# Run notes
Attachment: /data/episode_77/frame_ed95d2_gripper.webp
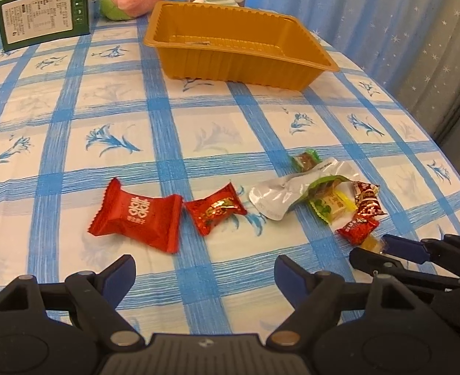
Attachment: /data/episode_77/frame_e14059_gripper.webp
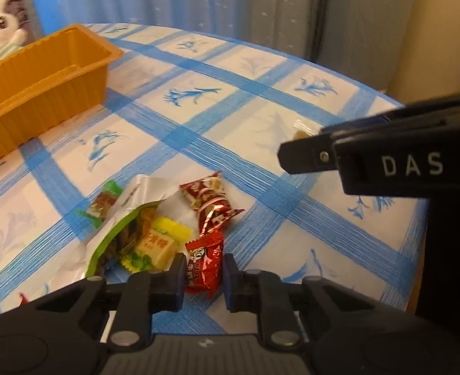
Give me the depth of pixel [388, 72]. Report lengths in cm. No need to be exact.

101

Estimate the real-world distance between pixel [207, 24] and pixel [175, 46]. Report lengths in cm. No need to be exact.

62

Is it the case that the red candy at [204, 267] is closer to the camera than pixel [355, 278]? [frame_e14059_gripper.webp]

Yes.

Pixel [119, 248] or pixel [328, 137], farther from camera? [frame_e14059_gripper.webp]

pixel [119, 248]

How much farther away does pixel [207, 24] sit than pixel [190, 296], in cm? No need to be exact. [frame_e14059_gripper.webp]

74

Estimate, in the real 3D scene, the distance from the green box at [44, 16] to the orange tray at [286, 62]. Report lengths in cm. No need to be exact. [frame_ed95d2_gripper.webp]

47

